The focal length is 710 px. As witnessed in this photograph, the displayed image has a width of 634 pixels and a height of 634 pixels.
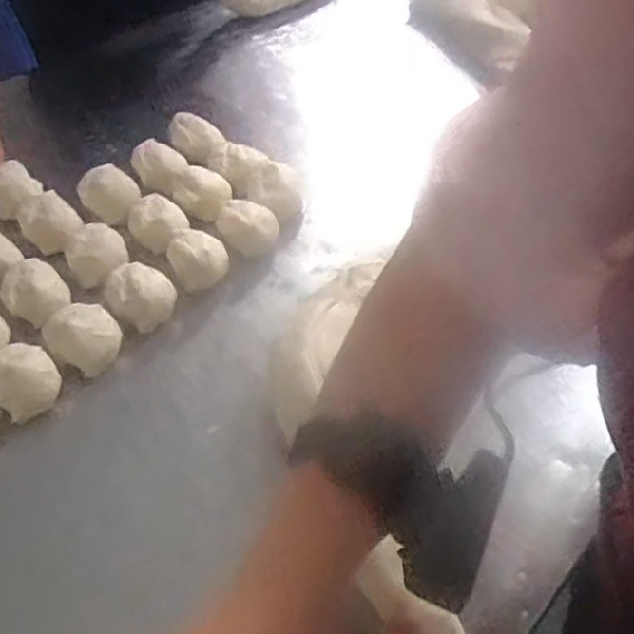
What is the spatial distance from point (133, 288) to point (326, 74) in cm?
67.1

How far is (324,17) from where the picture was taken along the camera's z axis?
3.409 ft

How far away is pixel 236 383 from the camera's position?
1.714 ft

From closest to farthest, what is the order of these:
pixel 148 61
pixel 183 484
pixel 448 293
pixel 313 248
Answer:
1. pixel 448 293
2. pixel 183 484
3. pixel 313 248
4. pixel 148 61

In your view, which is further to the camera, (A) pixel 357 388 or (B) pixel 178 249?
(B) pixel 178 249

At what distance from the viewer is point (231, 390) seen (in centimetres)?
51.9

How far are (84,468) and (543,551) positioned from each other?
1.000 feet

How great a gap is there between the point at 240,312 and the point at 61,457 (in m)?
0.174

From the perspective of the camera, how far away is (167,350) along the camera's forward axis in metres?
0.552

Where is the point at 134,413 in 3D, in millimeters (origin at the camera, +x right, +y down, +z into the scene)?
(-132, 70, 514)

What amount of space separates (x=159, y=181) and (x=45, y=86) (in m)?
0.331

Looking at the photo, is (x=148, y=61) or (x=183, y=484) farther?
(x=148, y=61)

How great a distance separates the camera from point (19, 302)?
1.761 ft

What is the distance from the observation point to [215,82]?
80.4 cm

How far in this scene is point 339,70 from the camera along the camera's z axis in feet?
3.668

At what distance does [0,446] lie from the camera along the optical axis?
0.485 m

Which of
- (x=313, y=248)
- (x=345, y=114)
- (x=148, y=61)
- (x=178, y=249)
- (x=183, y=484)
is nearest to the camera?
(x=183, y=484)

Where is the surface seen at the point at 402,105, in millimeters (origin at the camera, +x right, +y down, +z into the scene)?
(154, -380, 1275)

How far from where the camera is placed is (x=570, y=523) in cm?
44.1

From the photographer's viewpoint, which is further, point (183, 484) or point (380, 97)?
point (380, 97)

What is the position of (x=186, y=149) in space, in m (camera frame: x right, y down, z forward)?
(-0.124, -0.159, 0.678)

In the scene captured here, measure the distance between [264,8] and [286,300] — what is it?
0.567m

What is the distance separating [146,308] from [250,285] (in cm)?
9.2
